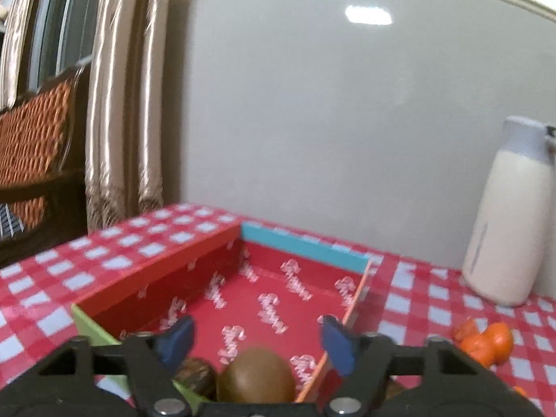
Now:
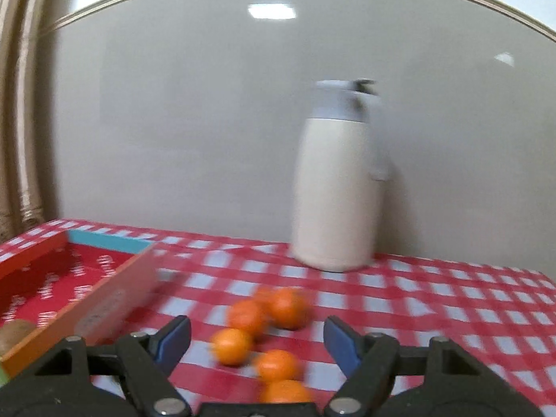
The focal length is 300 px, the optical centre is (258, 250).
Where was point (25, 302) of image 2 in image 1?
[187, 308]
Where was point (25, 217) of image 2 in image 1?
[143, 195]
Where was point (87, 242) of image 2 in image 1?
[263, 241]
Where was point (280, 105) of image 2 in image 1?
[459, 126]
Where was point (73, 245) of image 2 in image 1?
[243, 243]
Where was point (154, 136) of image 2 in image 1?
[318, 132]
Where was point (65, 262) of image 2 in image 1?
[233, 262]
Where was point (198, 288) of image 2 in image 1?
[399, 312]
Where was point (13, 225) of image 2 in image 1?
[125, 201]
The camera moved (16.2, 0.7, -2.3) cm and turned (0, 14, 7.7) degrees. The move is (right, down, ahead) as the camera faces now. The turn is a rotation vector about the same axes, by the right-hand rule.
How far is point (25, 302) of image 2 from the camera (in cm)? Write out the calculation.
Match in image 1: (187, 308)
Lens distortion: too large to triangulate
Depth ≈ 28.5 cm
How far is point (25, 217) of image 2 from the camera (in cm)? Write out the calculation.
Match in image 1: (143, 195)
Lens distortion: too large to triangulate
Depth ≈ 59.7 cm
